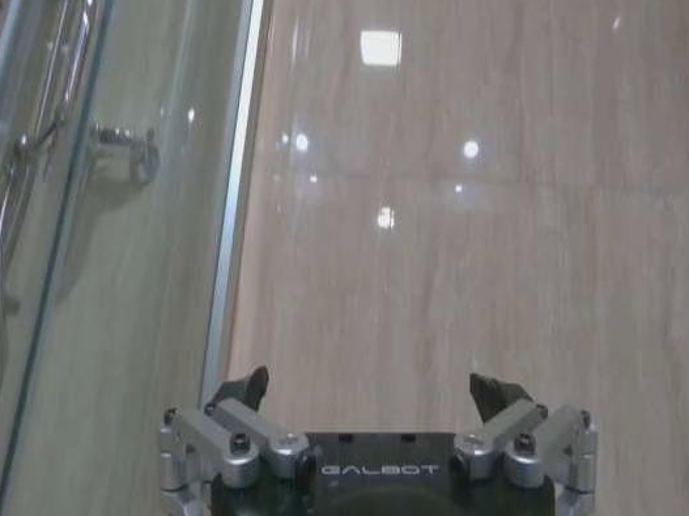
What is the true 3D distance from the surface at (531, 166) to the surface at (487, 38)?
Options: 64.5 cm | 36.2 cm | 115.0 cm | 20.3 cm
20.3 cm
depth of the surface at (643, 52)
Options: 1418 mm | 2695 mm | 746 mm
746 mm
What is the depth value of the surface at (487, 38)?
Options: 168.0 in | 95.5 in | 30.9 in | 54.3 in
30.9 in
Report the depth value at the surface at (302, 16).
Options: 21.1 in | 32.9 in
32.9 in
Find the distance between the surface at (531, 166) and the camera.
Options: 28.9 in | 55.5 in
28.9 in
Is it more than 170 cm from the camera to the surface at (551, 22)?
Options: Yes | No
No
